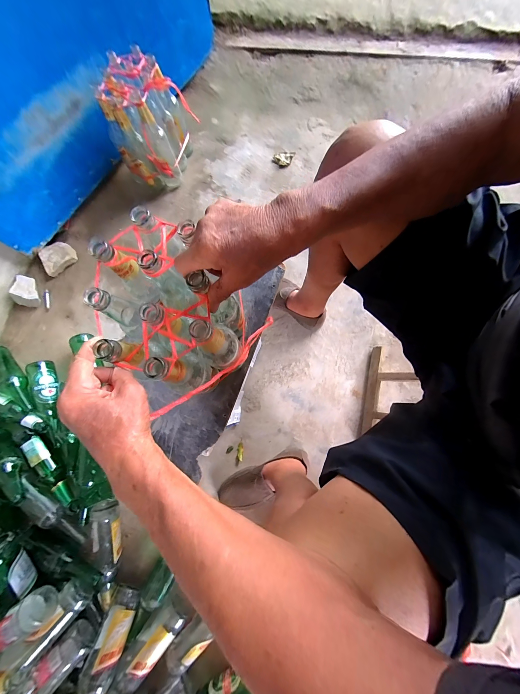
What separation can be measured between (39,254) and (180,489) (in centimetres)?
111.3

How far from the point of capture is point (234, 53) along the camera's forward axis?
1.111 metres

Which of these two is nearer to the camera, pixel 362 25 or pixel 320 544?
pixel 320 544

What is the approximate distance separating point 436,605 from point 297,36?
1874mm

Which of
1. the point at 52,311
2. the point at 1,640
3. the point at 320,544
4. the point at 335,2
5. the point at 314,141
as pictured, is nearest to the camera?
the point at 320,544

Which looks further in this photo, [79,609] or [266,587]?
[79,609]

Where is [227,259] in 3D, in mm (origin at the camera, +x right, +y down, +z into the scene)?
(-35, -94, 262)

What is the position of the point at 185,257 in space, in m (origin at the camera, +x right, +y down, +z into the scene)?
(-0.082, -0.098, 0.268)

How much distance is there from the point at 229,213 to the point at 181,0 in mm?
1357

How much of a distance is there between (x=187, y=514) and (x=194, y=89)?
157.5cm

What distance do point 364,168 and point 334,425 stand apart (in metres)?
0.644

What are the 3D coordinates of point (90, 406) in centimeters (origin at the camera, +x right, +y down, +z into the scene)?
(-16.7, 5.9, 23.8)

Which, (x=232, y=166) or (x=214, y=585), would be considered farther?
(x=232, y=166)

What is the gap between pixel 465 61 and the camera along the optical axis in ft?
3.368

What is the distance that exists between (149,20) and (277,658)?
153.9 cm

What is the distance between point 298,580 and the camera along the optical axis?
6.73 inches

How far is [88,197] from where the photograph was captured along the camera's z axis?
37.69 inches

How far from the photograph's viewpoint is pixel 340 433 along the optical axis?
0.719 metres

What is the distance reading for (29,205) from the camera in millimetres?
788

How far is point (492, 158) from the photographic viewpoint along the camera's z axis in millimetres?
238

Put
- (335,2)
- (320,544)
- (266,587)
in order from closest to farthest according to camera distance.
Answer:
(266,587)
(320,544)
(335,2)

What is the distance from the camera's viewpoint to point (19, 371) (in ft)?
2.517

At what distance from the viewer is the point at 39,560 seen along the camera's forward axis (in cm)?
62.6
